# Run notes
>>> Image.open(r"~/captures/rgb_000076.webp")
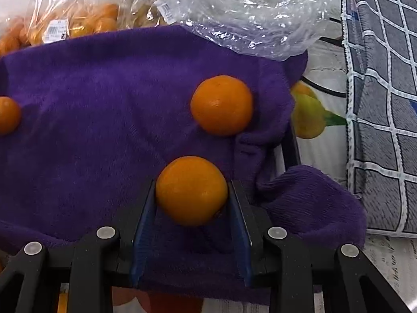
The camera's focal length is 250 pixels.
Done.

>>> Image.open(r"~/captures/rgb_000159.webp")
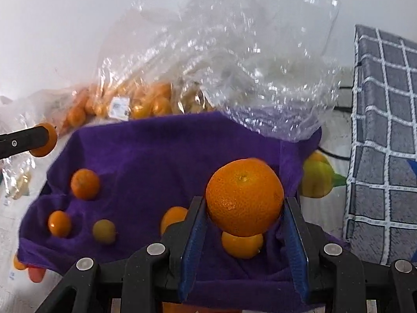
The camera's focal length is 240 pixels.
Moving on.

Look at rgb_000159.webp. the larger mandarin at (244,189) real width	3.7 cm
